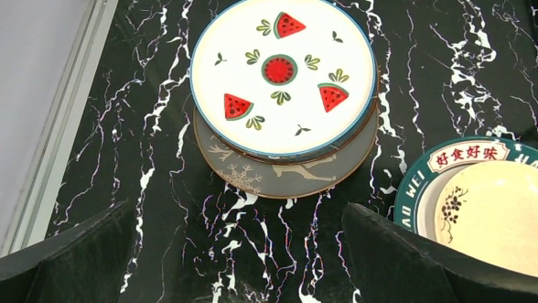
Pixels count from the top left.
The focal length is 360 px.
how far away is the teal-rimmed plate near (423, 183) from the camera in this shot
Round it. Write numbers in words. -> Thirty-eight centimetres
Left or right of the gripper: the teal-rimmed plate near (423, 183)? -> Right
